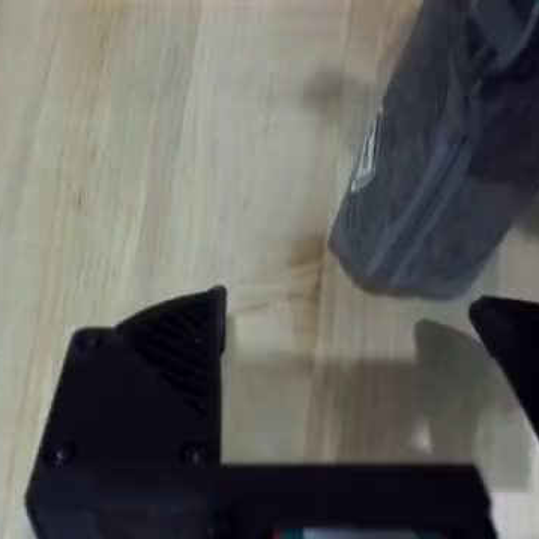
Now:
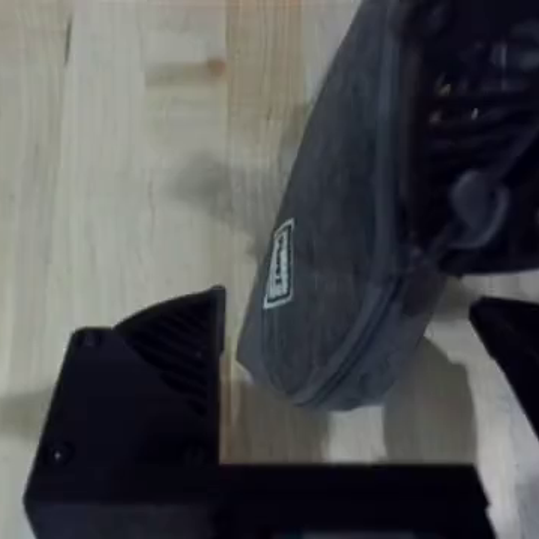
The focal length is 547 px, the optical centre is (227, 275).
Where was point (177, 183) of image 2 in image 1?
[294, 89]
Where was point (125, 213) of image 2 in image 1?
[244, 113]
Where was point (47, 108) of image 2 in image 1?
[186, 20]
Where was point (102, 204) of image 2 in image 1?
[226, 104]
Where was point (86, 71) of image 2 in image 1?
out of view
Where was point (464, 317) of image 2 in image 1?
out of view
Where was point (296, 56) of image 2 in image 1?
out of view
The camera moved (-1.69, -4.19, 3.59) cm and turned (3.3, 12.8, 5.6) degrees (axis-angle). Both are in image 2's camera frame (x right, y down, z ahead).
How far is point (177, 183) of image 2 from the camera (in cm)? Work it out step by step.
Same point in image 1: (294, 89)
Lens distortion: small
Without the rotation = (294, 89) rotated by (-3.3, -12.8, -5.6) degrees = (155, 124)
Disparity in y = 124 - 183 = -59 px
Pixels from centre = 124 - 275 = -151 px
Depth = (focal length * move down - pixels from centre * move ahead) / disparity = (547 * (-4.19) - (-151) * 3.59) / (-59) = (-2291.93 - (-542.09)) / (-59) = -1749.84 / (-59) = 29.7 cm
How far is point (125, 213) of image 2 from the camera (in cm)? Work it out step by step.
Same point in image 1: (244, 113)
Lens distortion: small
Without the rotation = (244, 113) rotated by (-3.3, -12.8, -5.6) degrees = (107, 149)
Disparity in y = 149 - 213 = -64 px
Pixels from centre = 149 - 275 = -126 px
Depth = (focal length * move down - pixels from centre * move ahead) / disparity = (547 * (-4.19) - (-126) * 3.59) / (-64) = (-2291.93 - (-452.34)) / (-64) = -1839.59 / (-64) = 28.7 cm
